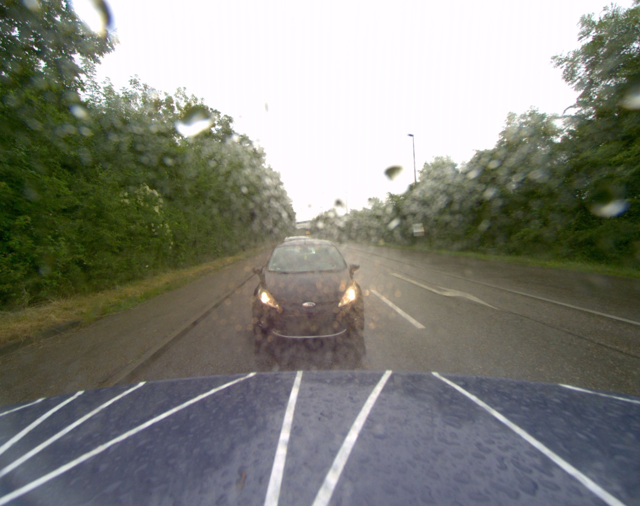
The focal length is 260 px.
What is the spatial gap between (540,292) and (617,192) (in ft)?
19.2

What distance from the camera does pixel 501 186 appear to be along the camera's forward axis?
53.8 ft

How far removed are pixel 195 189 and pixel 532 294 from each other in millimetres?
16785

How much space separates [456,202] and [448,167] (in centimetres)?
460

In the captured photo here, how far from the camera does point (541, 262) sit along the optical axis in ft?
40.3

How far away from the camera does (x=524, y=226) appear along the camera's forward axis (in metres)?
14.8

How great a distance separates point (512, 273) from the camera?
1019cm

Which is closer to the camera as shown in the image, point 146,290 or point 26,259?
point 26,259

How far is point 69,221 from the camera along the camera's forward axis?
656 centimetres

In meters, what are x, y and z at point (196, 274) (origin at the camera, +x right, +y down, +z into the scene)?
(-5.18, 0.89, 10.63)

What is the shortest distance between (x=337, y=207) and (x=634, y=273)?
217 feet

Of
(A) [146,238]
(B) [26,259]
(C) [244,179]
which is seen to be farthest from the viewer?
(C) [244,179]

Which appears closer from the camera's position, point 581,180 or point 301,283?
point 301,283

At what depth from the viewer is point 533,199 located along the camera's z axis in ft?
54.0

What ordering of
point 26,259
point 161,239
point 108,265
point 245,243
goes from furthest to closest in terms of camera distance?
point 245,243 > point 161,239 > point 108,265 > point 26,259

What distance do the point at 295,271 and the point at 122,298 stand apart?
484 cm

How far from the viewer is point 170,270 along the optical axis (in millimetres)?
10430

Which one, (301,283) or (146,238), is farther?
(146,238)

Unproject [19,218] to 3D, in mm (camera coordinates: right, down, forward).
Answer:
(-5817, -656, 4611)

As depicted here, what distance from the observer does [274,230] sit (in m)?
48.5

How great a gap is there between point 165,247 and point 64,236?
3.99 metres

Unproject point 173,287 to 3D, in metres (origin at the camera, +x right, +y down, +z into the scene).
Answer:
(-4.76, 1.10, 8.21)

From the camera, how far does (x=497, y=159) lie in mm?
16844
